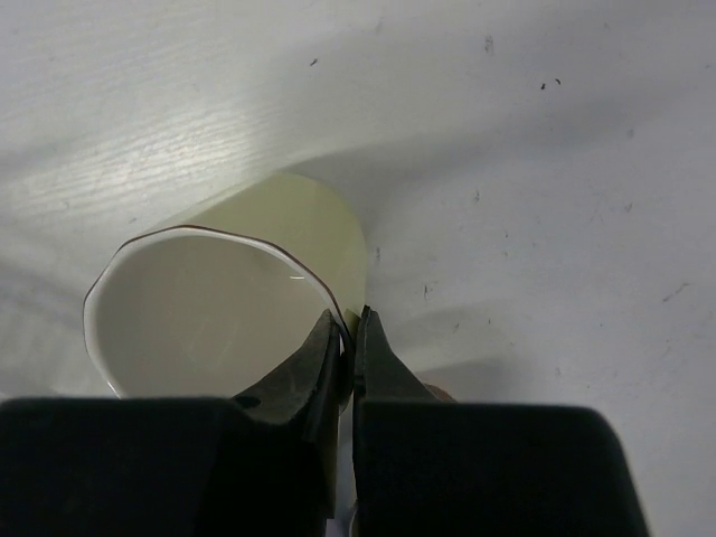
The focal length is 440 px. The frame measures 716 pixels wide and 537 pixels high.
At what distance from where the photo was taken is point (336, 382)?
0.285ft

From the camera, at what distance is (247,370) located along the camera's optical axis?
0.581 feet

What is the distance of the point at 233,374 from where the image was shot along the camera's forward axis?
0.174 meters

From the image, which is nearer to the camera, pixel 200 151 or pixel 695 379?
pixel 200 151

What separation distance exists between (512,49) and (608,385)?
0.697ft

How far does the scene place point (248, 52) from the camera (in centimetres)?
21.2

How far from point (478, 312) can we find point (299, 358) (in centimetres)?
18.1

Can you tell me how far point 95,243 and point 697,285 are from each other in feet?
1.148

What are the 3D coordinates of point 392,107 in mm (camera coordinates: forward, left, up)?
(223, -13, 81)

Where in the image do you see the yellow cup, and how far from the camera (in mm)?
(229, 297), 188 mm

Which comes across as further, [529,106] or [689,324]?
[689,324]

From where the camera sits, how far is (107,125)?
0.725ft

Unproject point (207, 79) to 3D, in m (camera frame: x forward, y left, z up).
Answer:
(0.216, 0.079, 0.092)

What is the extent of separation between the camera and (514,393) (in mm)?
281

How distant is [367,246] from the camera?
24.6 cm

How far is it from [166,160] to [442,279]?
163mm

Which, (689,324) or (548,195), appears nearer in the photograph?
(548,195)

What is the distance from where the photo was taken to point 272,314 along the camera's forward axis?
7.85 inches
